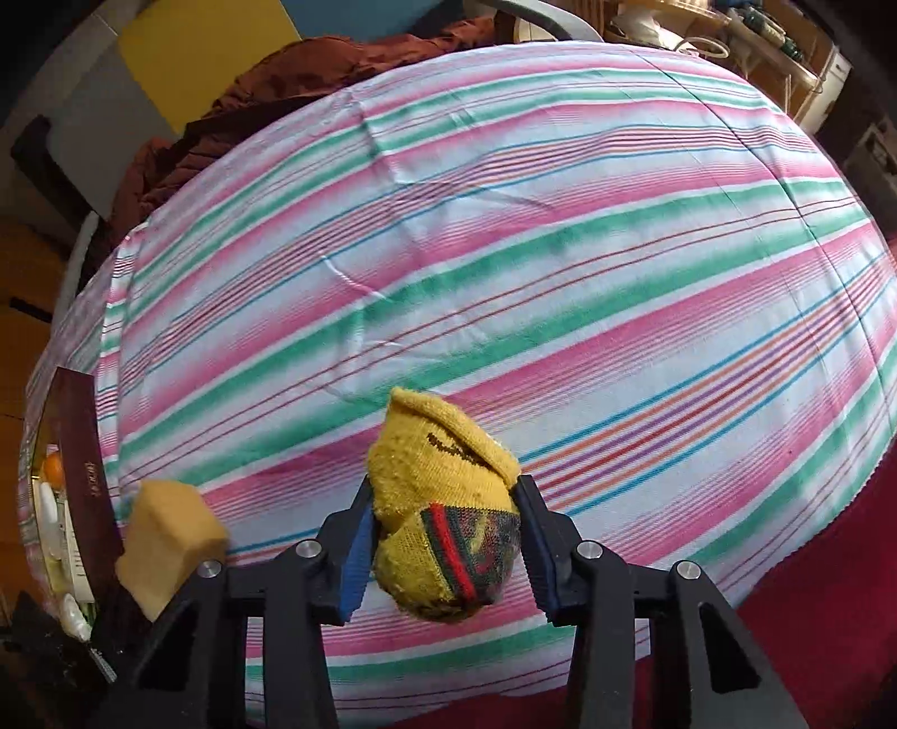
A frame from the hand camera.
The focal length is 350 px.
true width of the cloth at (447, 515) = 43 millimetres.
